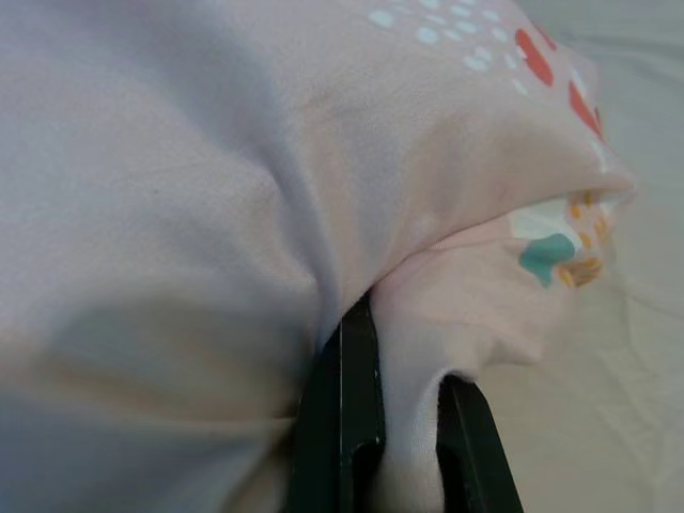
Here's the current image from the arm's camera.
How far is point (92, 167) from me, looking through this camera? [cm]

Close to 6.8 cm.

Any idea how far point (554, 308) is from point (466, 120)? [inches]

approx 2.3 in

